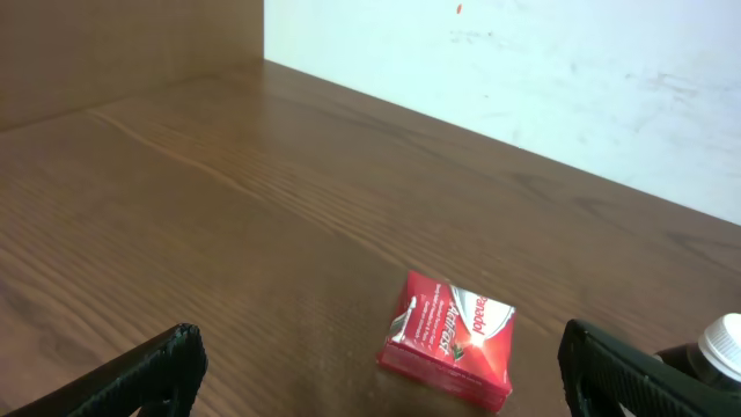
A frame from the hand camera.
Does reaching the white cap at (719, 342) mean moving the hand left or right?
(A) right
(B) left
(A)
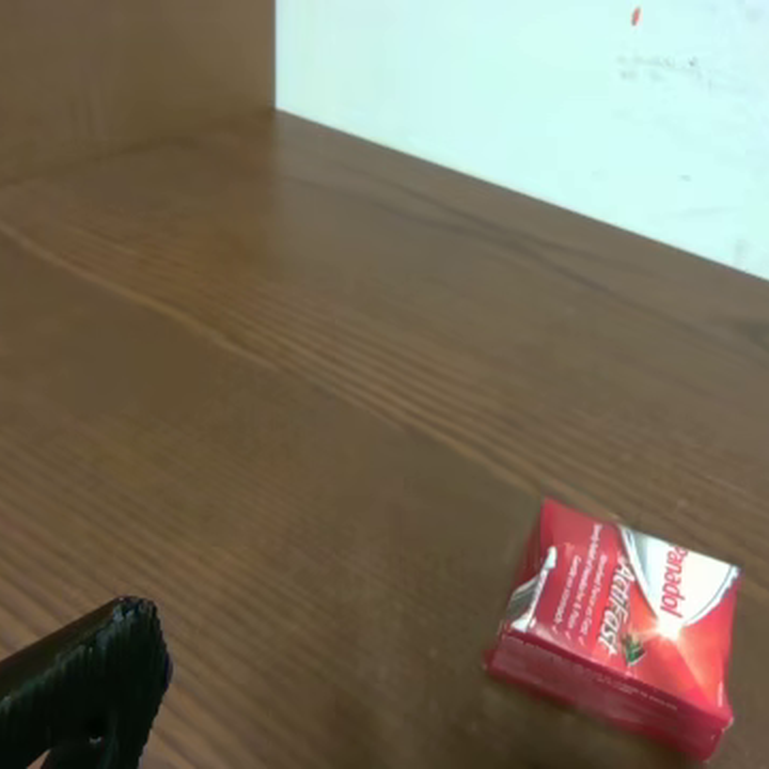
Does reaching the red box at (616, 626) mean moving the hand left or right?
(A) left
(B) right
(B)
